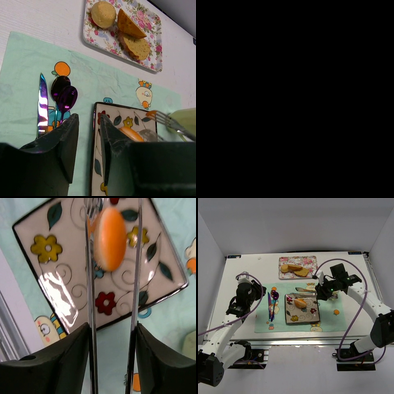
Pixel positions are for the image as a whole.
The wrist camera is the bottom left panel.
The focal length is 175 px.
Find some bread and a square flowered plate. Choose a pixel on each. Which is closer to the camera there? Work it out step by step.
Bread: at (109, 238), depth ≈ 22.3 cm
Square flowered plate: at (66, 287), depth ≈ 28.5 cm
Compare the depths: 22.3 < 28.5
Answer: bread
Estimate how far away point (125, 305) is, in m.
0.28
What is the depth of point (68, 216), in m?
0.27
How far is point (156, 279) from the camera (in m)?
0.27
